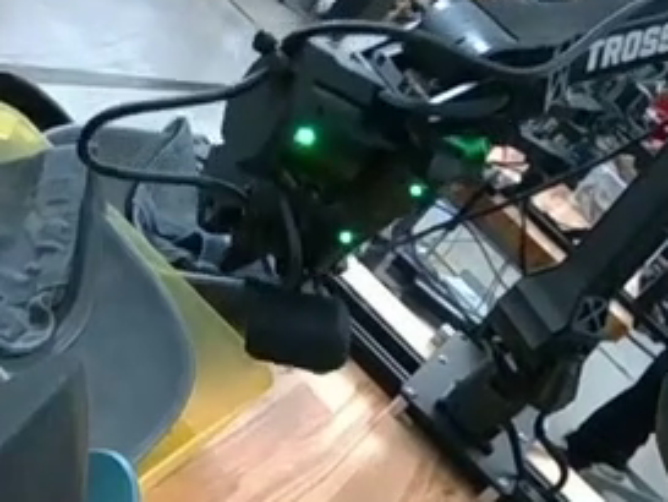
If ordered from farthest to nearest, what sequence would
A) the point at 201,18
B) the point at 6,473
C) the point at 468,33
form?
the point at 201,18 → the point at 468,33 → the point at 6,473

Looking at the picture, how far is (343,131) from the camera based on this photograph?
422mm

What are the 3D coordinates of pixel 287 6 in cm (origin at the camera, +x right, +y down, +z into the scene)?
(-29.9, -159.5, 522.7)

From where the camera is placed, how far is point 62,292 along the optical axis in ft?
1.547

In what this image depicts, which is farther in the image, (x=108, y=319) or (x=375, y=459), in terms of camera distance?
(x=375, y=459)

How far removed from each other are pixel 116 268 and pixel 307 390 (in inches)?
8.21

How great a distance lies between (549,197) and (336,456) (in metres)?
1.402

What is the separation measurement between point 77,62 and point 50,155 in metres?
2.876

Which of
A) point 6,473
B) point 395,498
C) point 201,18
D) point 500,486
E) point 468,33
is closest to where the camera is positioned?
point 6,473

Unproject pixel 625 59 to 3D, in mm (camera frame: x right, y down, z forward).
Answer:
(176, -115, 476)

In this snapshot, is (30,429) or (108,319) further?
(108,319)

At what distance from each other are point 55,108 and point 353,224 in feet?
0.908

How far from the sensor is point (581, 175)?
1813mm

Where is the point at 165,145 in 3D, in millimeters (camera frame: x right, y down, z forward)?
(-142, -88, 676)

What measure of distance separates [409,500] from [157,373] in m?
0.242

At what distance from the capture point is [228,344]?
495 millimetres

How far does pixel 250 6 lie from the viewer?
17.014 ft

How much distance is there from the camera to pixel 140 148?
26.08 inches

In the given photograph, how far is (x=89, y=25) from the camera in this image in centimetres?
354.5

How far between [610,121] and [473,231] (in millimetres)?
389

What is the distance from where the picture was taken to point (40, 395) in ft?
0.289

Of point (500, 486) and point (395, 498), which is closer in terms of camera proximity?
point (395, 498)

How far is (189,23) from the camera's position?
453.7cm
